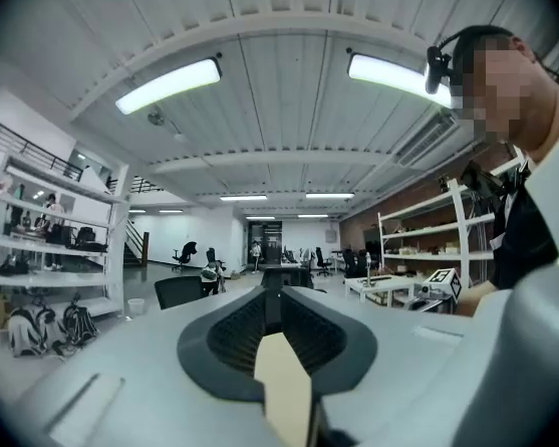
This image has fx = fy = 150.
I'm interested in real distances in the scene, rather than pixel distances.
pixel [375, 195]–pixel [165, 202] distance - 687 cm.
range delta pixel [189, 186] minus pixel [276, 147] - 146 cm.
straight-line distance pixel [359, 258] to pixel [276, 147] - 370 cm.
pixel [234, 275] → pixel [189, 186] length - 338 cm.
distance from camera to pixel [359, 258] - 404 cm.
